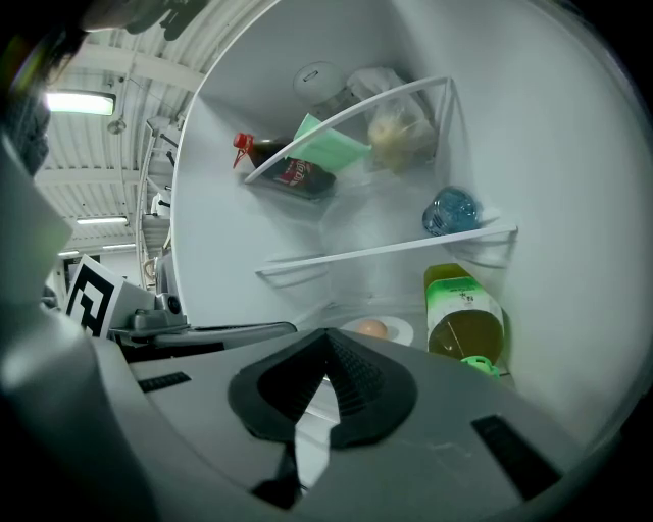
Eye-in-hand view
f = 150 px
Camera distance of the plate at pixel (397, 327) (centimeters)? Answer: Roughly 34.4cm from the viewpoint.
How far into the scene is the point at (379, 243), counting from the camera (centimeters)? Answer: About 45.0cm.
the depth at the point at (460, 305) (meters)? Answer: Estimated at 0.129m.
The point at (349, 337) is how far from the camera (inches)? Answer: I'd say 3.7in.
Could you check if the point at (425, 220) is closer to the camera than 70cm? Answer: yep
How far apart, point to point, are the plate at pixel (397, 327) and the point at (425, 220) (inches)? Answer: It's about 10.2in.
